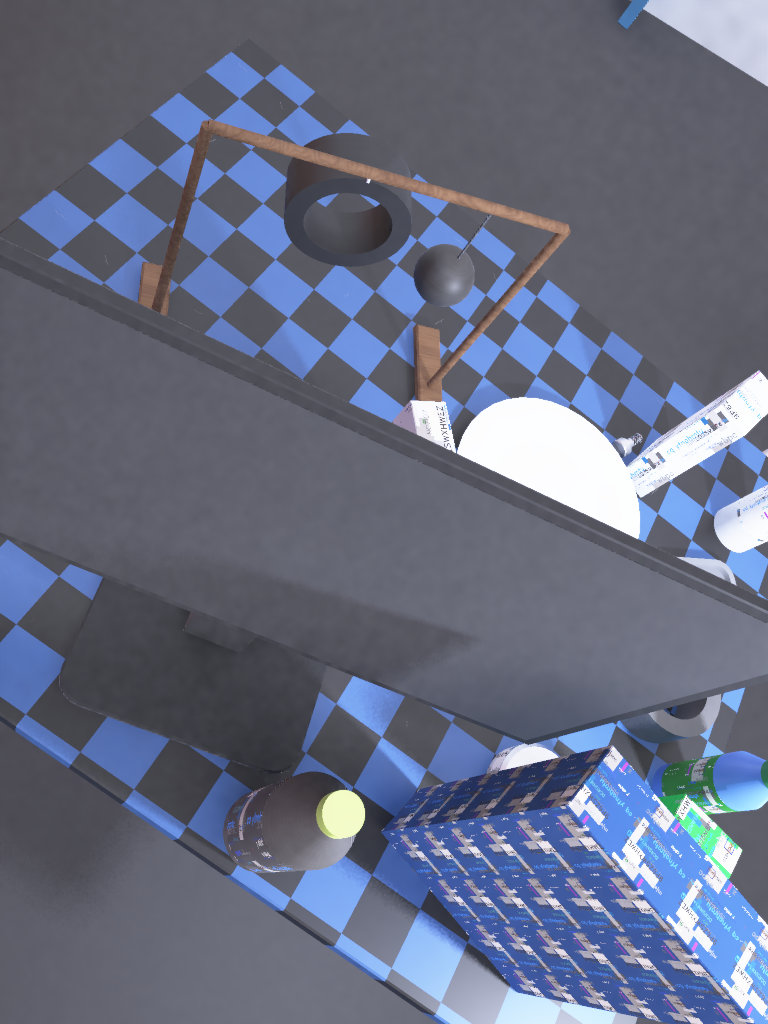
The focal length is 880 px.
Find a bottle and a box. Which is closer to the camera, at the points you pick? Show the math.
Bottle: pixel (293, 824), depth ≈ 60.6 cm
Box: pixel (701, 435), depth ≈ 95.8 cm
Comparison: 60.6 < 95.8
Closer: bottle
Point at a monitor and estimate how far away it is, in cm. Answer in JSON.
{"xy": [316, 548], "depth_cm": 54.0}
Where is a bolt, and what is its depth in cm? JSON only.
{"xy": [626, 444], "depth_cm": 106.1}
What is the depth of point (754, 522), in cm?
104.3
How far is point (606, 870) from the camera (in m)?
0.550
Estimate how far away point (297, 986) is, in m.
1.486
